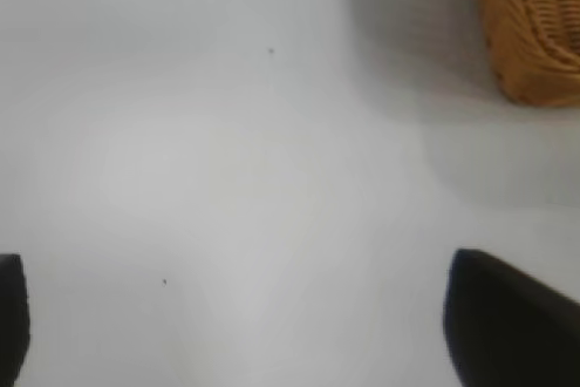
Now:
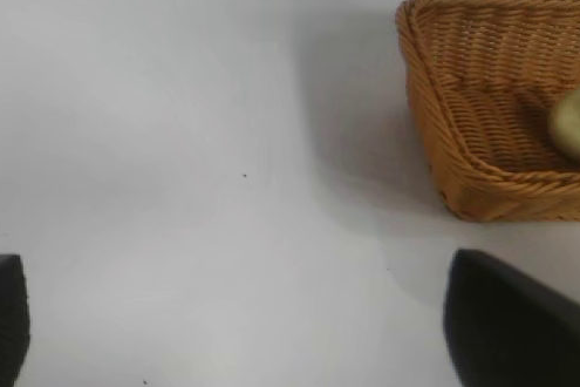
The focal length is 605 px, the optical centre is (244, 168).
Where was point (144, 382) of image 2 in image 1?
[161, 284]
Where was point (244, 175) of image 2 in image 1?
[270, 48]
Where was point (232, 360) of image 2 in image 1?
[254, 262]
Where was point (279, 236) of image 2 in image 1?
[308, 122]
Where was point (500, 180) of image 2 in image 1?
[578, 71]
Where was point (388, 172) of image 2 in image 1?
[437, 46]
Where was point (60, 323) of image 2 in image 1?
[69, 218]
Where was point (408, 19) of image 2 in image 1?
out of view
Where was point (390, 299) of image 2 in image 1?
[429, 197]
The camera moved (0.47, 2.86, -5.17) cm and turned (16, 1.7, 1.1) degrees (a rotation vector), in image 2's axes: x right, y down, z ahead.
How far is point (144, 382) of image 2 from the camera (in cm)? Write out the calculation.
In image 1: (161, 284)
Lens distortion: small
Without the rotation = (161, 284) rotated by (-16, -1.7, -1.1) degrees = (137, 477)
Disparity in y = 477 - 382 = 95 px
Pixels from centre = 477 - 168 = 309 px
Depth = (focal length * move down - pixels from centre * move ahead) / disparity = (605 * 2.86 - 309 * (-5.17)) / 95 = (1730.3 - (-1597.53)) / 95 = 3327.83 / 95 = 35.0 cm
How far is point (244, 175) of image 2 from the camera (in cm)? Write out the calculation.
In image 1: (270, 48)
Lens distortion: small
Without the rotation = (270, 48) rotated by (-16, -1.7, -1.1) degrees = (251, 218)
Disparity in y = 218 - 175 = 43 px
Pixels from centre = 218 - 168 = 50 px
Depth = (focal length * move down - pixels from centre * move ahead) / disparity = (605 * 2.86 - 50 * (-5.17)) / 43 = (1730.3 - (-258.5)) / 43 = 1988.8 / 43 = 46.3 cm
